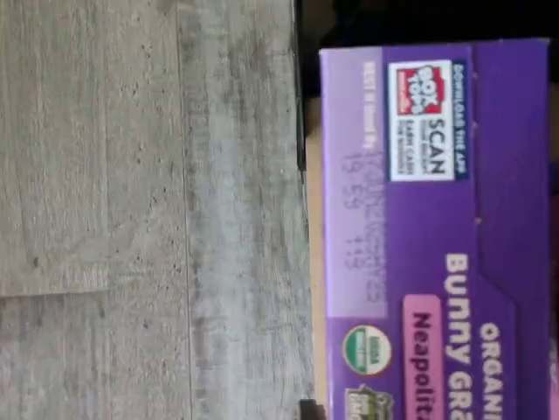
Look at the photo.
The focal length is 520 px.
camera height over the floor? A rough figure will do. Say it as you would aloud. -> Three hundred eighty-two millimetres
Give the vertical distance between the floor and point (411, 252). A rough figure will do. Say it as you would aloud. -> Two hundred seventy-four millimetres
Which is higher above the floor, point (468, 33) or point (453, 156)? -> Point (453, 156)
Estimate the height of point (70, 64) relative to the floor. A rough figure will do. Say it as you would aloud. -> Zero millimetres
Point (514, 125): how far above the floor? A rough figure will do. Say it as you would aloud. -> Two hundred seventy-eight millimetres
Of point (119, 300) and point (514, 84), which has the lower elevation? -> Point (119, 300)
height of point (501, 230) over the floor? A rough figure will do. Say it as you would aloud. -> Two hundred seventy-seven millimetres
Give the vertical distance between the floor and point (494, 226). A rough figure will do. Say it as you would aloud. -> Two hundred seventy-seven millimetres
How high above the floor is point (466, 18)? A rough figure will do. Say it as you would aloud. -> One hundred forty-one millimetres
